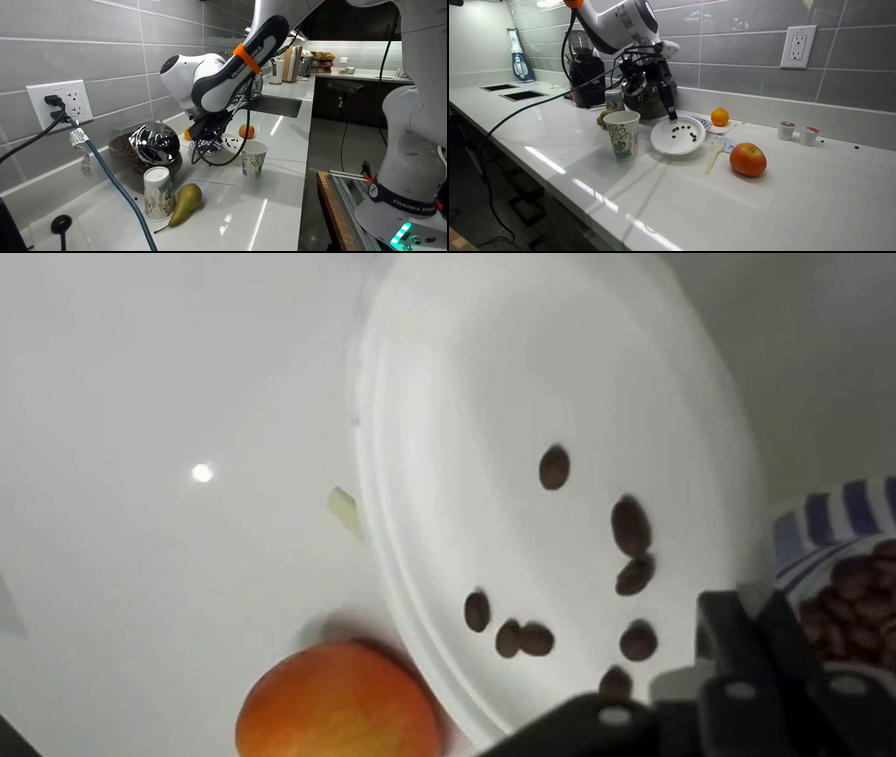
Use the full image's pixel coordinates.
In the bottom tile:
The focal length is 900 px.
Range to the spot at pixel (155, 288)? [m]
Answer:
0.333 m
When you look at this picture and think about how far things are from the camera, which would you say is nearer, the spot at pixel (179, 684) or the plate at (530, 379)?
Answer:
The plate at (530, 379)
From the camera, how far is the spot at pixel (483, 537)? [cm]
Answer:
23.3 cm
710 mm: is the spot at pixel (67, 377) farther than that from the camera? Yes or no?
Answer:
No
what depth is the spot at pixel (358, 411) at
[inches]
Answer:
9.2 in
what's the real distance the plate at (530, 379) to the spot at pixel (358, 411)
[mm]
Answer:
50 mm
